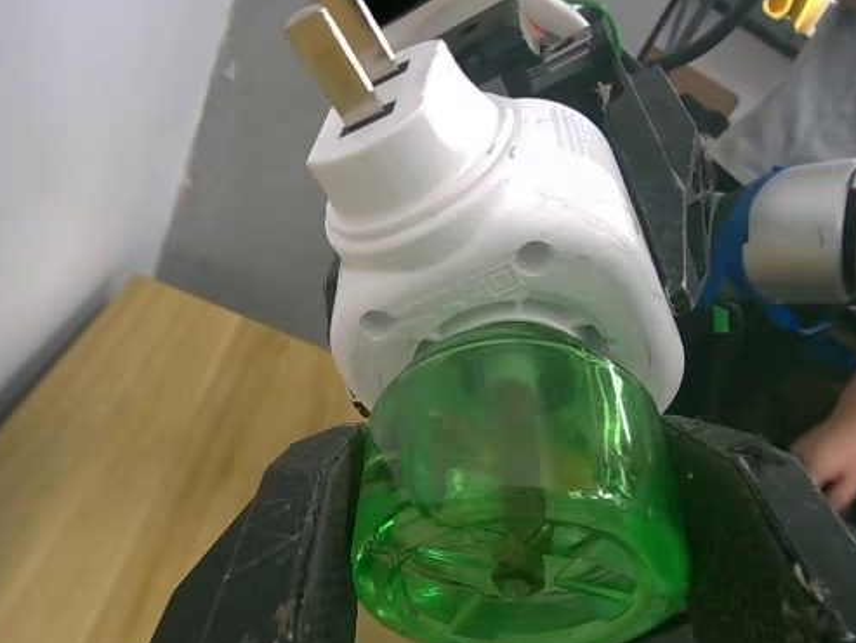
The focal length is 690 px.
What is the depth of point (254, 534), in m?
0.070
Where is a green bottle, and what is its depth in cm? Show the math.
Position in the image: (520, 534)
Endpoints: (362, 490), (674, 490)
Span in pixels = 674 − 362 = 312 px
Physical span ≈ 3.8 cm
Depth = focal length × physical span / span in pixels = 690 × 3.8 / 312 = 8.4 cm
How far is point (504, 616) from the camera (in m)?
0.087
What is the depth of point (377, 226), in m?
0.094
